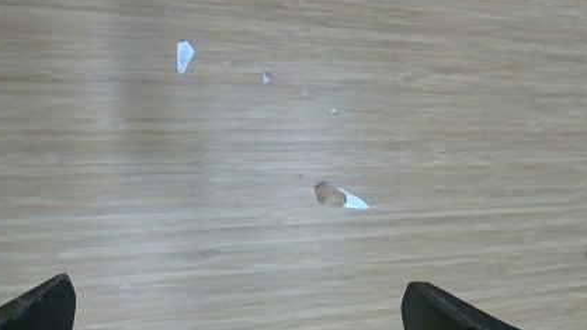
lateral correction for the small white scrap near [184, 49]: left 3.2 cm
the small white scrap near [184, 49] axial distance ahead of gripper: 17.0 cm
